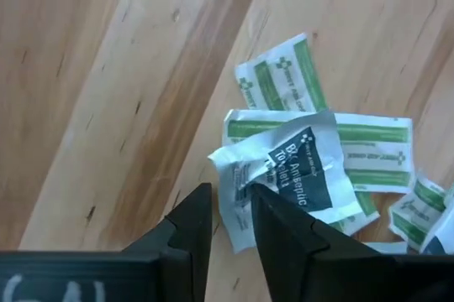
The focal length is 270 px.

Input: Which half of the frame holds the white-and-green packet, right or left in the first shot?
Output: Right.
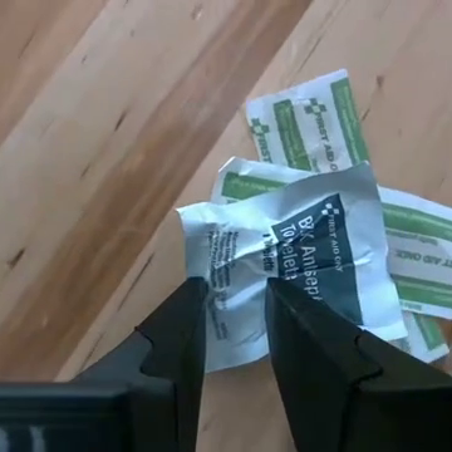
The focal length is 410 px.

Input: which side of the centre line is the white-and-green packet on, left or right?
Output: Right.
